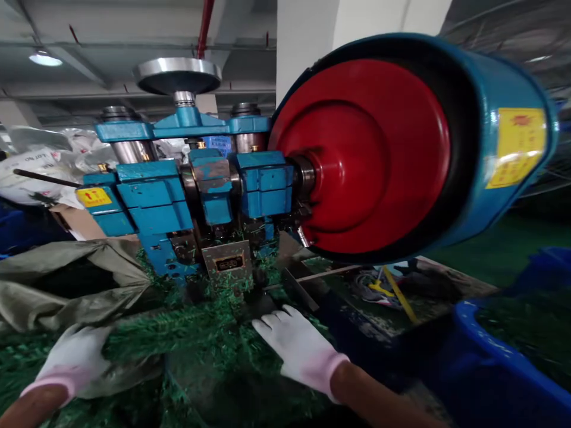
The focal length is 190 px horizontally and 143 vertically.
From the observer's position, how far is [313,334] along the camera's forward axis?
1.121ft

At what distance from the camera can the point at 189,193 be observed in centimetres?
19.7

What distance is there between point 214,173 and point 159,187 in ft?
0.191

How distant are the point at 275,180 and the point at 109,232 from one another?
19.3cm

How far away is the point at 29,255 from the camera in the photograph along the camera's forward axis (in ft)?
1.619

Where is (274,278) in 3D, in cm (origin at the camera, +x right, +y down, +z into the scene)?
(-3.5, 24.9, 55.3)

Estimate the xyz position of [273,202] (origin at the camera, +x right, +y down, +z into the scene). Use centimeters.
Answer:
(-1.6, -1.8, 22.9)

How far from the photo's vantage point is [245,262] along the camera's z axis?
286 mm

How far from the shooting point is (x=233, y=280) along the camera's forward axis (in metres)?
0.297

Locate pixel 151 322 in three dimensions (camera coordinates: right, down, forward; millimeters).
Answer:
(-258, 285, 311)

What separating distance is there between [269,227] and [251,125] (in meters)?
0.212

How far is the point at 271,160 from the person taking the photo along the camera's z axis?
22.9 cm

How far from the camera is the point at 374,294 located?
2.389 ft

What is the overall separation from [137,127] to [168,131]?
4.1cm

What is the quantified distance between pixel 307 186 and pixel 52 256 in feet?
3.205

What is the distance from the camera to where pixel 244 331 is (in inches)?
13.84

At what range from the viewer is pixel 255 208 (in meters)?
0.227

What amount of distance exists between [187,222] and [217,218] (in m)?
0.045
